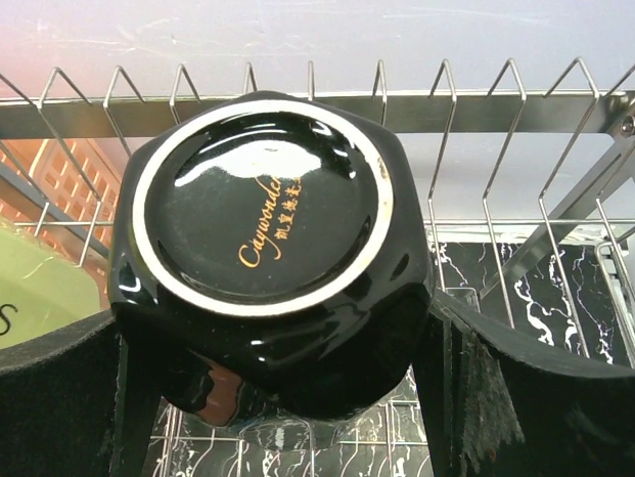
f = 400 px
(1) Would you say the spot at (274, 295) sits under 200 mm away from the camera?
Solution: Yes
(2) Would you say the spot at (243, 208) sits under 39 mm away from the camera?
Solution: No
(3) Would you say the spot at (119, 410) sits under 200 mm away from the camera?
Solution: Yes
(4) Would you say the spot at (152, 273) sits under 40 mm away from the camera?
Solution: No
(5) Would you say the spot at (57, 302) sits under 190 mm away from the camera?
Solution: Yes
